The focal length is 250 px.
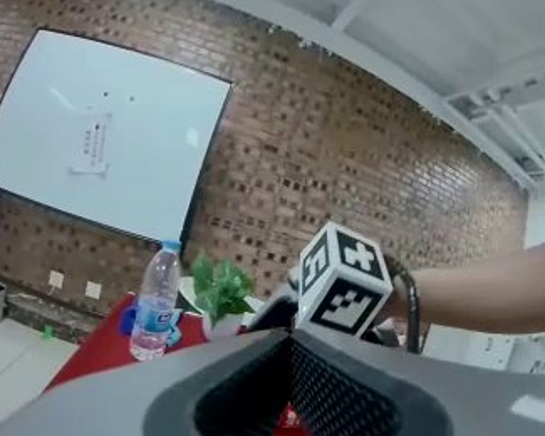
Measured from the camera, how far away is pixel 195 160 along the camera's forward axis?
4.006 ft

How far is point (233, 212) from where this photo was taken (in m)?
1.57

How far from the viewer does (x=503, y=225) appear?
7.695ft

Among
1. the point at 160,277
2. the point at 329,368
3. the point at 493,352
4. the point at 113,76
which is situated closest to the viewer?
the point at 329,368

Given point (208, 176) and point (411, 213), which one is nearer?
point (208, 176)

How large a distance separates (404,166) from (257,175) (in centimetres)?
125.1

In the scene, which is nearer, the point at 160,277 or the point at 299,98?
the point at 160,277

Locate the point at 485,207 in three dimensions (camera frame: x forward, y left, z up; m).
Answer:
(2.231, -2.305, 0.104)

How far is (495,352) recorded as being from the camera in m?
1.73

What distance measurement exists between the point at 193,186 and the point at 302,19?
1586mm

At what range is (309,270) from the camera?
0.798ft

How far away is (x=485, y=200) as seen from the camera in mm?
2231

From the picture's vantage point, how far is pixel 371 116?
6.027ft

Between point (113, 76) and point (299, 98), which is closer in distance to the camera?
point (113, 76)

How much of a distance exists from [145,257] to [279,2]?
6.862 ft

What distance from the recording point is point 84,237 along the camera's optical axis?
53.48 inches

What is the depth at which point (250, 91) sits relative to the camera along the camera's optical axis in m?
1.59

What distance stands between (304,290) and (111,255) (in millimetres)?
1562

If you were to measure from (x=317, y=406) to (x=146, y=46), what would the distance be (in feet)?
6.44

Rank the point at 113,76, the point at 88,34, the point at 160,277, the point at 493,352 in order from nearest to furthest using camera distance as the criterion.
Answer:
the point at 160,277 < the point at 113,76 < the point at 88,34 < the point at 493,352

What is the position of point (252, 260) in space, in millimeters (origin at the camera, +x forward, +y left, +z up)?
(1607, 130, -274)

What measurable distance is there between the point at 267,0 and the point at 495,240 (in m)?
3.32

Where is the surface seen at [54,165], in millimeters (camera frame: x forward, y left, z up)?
(1025, 1078, 251)
